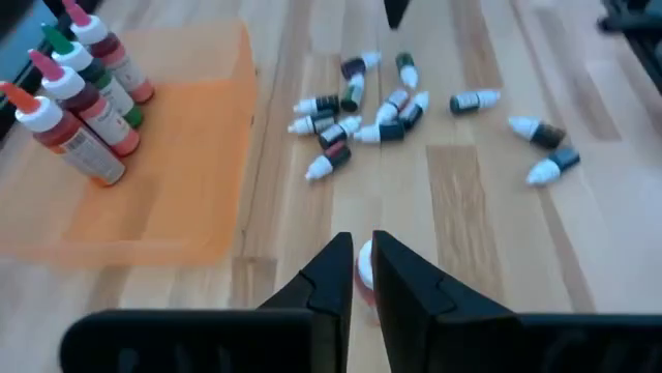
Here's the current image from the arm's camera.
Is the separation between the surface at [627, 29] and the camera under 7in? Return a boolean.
false
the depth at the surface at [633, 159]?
The depth is 29cm.
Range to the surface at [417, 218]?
The surface at [417, 218] sits about 29cm away.
